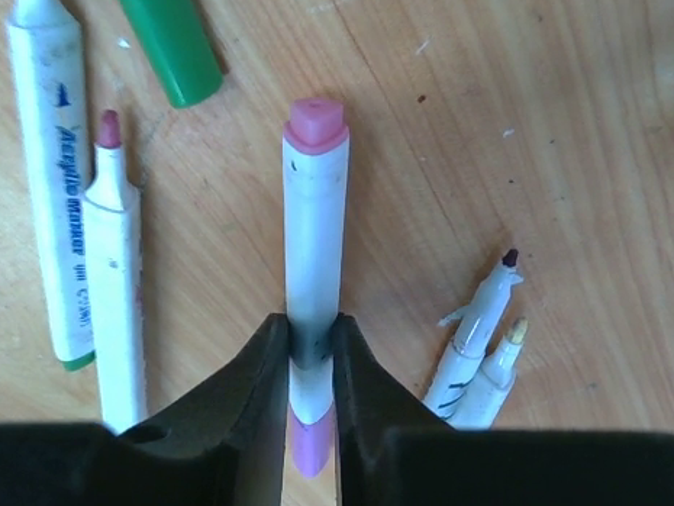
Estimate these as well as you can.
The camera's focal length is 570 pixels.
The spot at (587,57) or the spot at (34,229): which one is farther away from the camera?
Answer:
The spot at (34,229).
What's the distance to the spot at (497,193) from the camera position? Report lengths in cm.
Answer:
13.1 cm.
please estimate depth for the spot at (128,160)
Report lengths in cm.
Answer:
12.8 cm.
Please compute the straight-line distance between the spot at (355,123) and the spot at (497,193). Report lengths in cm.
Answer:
3.7 cm.
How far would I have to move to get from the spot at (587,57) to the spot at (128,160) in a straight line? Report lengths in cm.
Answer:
10.0 cm.
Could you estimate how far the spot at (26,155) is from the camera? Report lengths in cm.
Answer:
11.8 cm.
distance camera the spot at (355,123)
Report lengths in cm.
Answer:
12.1 cm.
